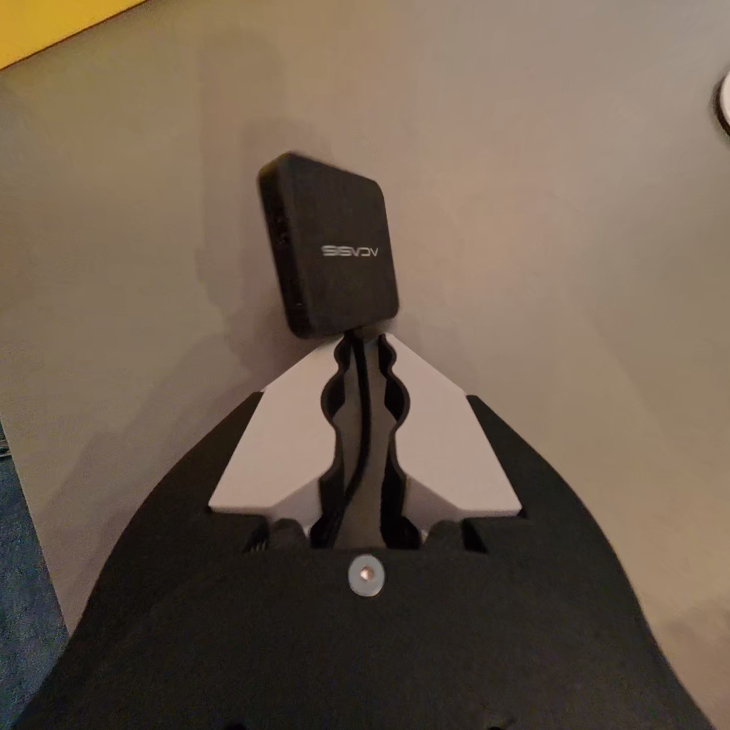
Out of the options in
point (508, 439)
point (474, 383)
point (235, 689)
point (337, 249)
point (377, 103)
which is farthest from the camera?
point (377, 103)

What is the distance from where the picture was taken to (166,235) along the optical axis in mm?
166

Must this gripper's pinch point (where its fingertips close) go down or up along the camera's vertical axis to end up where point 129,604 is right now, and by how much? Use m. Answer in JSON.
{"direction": "down", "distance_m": 0.053}

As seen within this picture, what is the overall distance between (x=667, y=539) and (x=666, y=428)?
0.163ft

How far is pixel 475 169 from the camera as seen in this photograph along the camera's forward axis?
6.51 inches

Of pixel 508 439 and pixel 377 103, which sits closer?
pixel 508 439

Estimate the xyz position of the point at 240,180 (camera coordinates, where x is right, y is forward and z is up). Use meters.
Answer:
(-0.069, 0.169, 0.102)

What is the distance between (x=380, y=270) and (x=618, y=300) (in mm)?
122

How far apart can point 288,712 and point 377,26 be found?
0.278 m

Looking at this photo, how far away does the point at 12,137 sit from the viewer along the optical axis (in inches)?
6.94

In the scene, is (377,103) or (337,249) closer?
(337,249)

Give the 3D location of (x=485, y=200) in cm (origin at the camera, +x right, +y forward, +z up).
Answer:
(6.4, 16.3, 8.7)

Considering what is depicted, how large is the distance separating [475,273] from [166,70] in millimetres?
213

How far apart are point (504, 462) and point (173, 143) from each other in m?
0.228

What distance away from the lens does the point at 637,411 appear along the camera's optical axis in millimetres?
147

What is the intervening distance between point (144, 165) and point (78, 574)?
0.213m

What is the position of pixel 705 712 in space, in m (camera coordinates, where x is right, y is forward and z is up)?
(0.144, 0.130, -0.147)

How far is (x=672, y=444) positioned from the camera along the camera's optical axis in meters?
0.144

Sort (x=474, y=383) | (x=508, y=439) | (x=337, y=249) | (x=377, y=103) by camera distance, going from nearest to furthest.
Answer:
1. (x=508, y=439)
2. (x=337, y=249)
3. (x=474, y=383)
4. (x=377, y=103)

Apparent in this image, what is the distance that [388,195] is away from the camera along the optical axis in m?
0.165

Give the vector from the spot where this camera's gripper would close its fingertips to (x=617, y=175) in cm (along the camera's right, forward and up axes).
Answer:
(13.3, 0.9, 8.5)

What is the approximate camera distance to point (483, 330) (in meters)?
0.154

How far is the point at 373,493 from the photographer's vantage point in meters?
0.146

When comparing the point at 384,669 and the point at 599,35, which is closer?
the point at 384,669

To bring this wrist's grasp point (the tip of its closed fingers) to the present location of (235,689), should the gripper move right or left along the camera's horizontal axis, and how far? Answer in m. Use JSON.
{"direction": "left", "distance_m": 0.017}

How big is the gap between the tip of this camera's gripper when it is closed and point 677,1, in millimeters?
260

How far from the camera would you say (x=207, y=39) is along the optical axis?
0.592 feet
